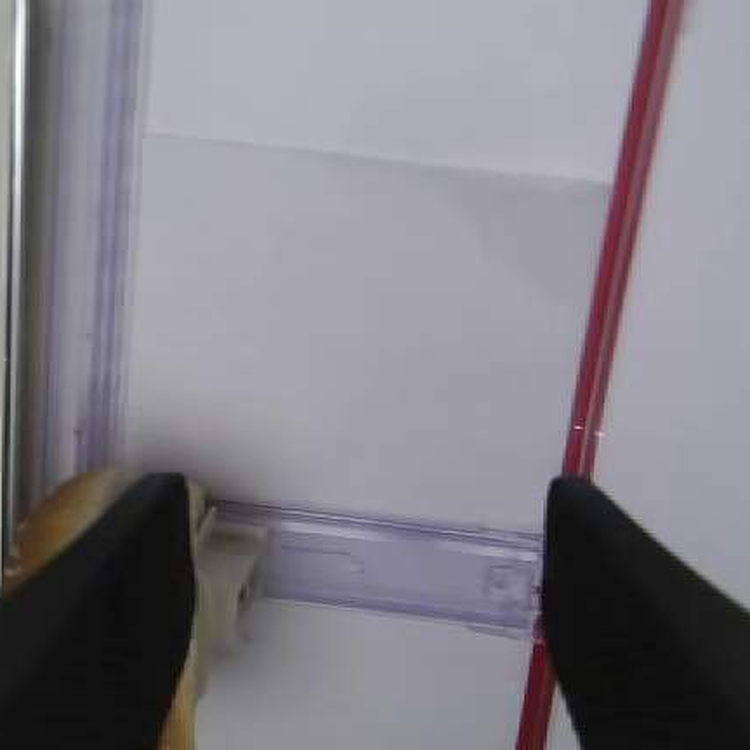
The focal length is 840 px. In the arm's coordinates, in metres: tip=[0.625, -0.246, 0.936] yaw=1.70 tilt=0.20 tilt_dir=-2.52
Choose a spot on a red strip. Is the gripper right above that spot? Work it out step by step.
Red strip: at (625, 266)
Where the gripper would land: (413, 308)
Offset right in the image ≈ 0.068 m
Offset up in the image ≈ 0.015 m
Image right, in the arm's axes = (cos(yaw), sin(yaw)) = (cos(1.70), sin(1.70)) = (-0.129, 0.992)
Image up, in the arm's axes = (-sin(yaw), cos(yaw)) = (-0.992, -0.129)
Move = offset right · image right + offset up · image up = 0.068 · (-0.129, 0.992) + 0.015 · (-0.992, -0.129) = (-0.024, 0.066) m
Goal = tip + move = (0.625, -0.246) + (-0.024, 0.066) = (0.601, -0.180) m
Length of the move = √((-0.024)² + 0.066²) = 0.070 m
Lined up (within 0.02 m)? 0.070 ≥ 0.02, so no
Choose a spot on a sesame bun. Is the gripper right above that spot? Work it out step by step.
Sesame bun: at (72, 516)
Where the gripper would land: (413, 308)
Offset right in the image ≈ -0.092 m
Offset up in the image ≈ -0.048 m
Image right, in the arm's axes = (cos(yaw), sin(yaw)) = (cos(1.70), sin(1.70)) = (-0.129, 0.992)
Image up, in the arm's axes = (-sin(yaw), cos(yaw)) = (-0.992, -0.129)
Move = offset right · image right + offset up · image up = -0.092 · (-0.129, 0.992) + (-0.048) · (-0.992, -0.129) = (0.059, -0.085) m
Goal = tip + move = (0.625, -0.246) + (0.059, -0.085) = (0.684, -0.331) m
Length of the move = √(0.059² + (-0.085)²) = 0.103 m
Lined up (within 0.02 m)? 0.103 ≥ 0.02, so no
